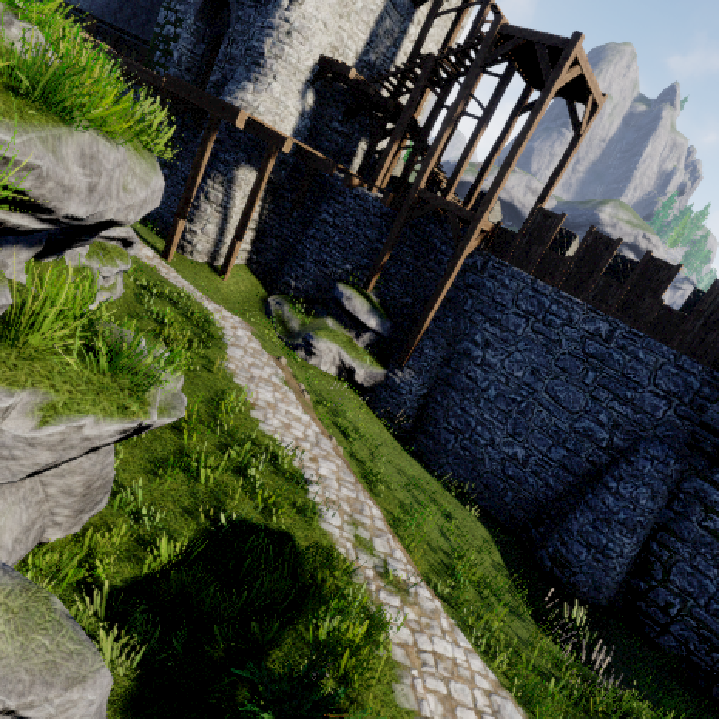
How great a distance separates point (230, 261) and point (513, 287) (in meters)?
11.0

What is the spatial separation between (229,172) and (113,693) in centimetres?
1877

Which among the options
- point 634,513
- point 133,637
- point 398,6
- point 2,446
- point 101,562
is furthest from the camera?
point 398,6

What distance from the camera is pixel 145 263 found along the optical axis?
16338mm

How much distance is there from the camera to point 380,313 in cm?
1910

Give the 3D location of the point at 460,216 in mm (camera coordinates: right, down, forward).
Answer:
(3580, -5005, 17343)

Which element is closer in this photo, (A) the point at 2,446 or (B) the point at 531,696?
(A) the point at 2,446

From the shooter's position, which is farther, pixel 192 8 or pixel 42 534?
pixel 192 8

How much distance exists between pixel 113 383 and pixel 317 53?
19.4 m

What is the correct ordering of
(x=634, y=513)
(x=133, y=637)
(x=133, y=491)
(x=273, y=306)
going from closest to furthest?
(x=133, y=637) < (x=133, y=491) < (x=634, y=513) < (x=273, y=306)

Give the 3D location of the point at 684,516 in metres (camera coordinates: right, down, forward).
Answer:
(9.51, 4.59, 14.02)

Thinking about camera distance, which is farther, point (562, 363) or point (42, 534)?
point (562, 363)

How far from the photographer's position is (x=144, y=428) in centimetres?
545

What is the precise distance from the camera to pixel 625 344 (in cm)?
1511

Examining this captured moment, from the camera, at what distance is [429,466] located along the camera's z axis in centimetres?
1817

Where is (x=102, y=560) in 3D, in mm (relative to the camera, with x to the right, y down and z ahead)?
(-3055, 2407, 5958)

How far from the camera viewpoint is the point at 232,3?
69.8 ft

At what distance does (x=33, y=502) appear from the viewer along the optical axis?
17.3ft

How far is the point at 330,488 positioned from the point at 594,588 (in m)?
9.67

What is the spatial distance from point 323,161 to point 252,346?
33.2 feet

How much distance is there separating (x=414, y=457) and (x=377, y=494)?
18.4 feet

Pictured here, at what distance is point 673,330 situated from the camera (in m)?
14.3

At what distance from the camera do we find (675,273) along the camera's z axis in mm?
14319
